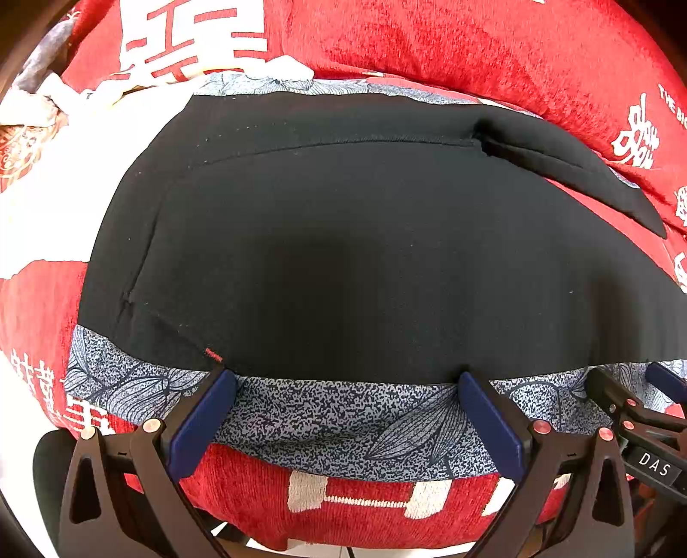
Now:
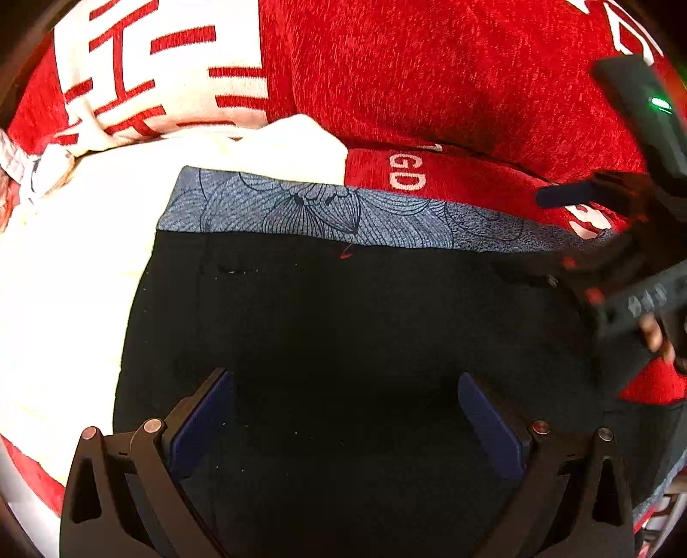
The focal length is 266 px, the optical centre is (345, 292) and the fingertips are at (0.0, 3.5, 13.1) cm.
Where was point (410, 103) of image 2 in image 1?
[354, 44]
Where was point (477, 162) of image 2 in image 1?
[412, 82]
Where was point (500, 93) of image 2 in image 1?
[410, 29]
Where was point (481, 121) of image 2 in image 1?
[403, 49]
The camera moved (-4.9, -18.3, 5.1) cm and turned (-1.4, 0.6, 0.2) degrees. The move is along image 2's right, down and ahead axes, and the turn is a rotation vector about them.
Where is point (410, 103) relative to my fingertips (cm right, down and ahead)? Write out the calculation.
In image 1: (354, 44)
Lens distortion: too large to triangulate
Depth ≈ 19.0 cm
Right of the camera ≈ 5.9 cm
Down from the camera ≈ -17.1 cm
From the fingertips = (right, down, depth) − fingertips = (5.9, -17.1, 19.0) − (0.0, 3.5, 13.1) = (5.9, -20.6, 5.9) cm
Is that point where the fingertips would close? no
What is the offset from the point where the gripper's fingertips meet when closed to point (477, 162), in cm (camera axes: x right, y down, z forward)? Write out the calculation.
In image 1: (412, 82)
Lens distortion: too large to triangulate
Depth ≈ 23.5 cm
Right of the camera ≈ 14.1 cm
Down from the camera ≈ -14.0 cm
From the fingertips = (right, down, depth) − fingertips = (14.1, -14.0, 23.5) − (0.0, 3.5, 13.1) = (14.1, -17.5, 10.4) cm
Is that point where the fingertips would close? no
